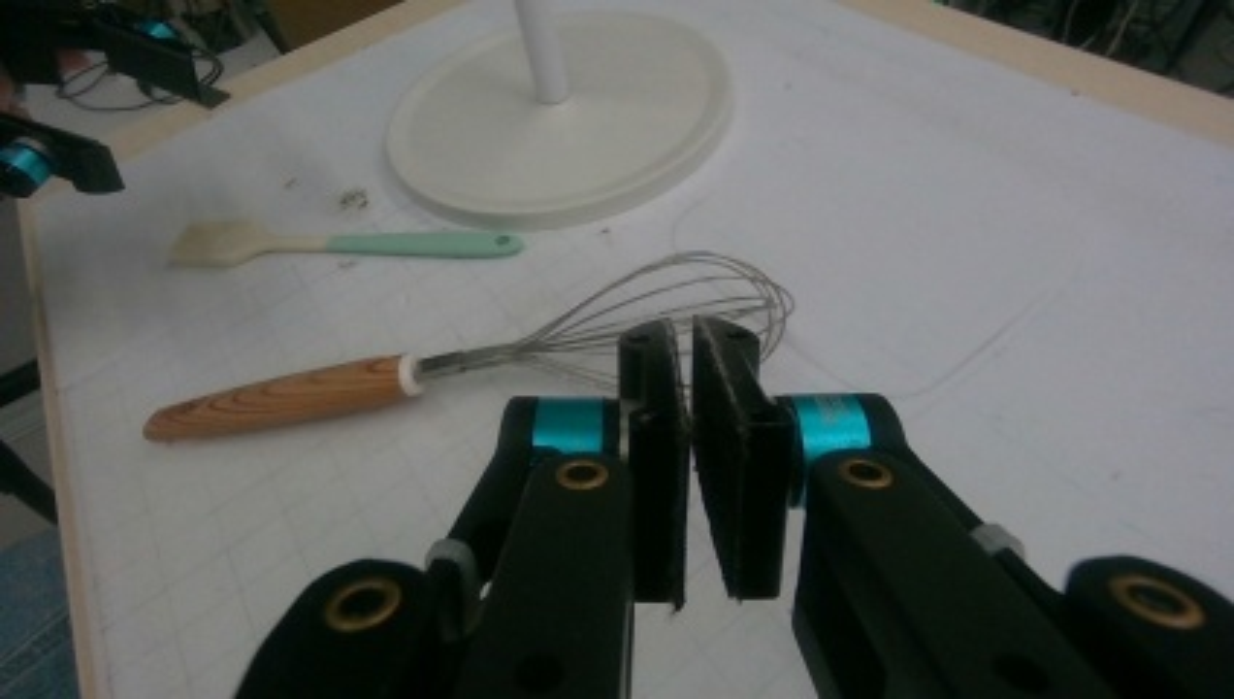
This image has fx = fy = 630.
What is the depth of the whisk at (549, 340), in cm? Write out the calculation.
Physical size ≈ 28.0 cm
Edges: (145, 425), (786, 292)
Size in the image = √((786 - 145)² + (425 - 292)²) = 655 px
Distance = focal length · physical size / size in the image = 630 · 28.0 / 655 = 26.9 cm
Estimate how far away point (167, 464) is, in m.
0.268
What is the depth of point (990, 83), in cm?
34.9
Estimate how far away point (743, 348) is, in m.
0.091
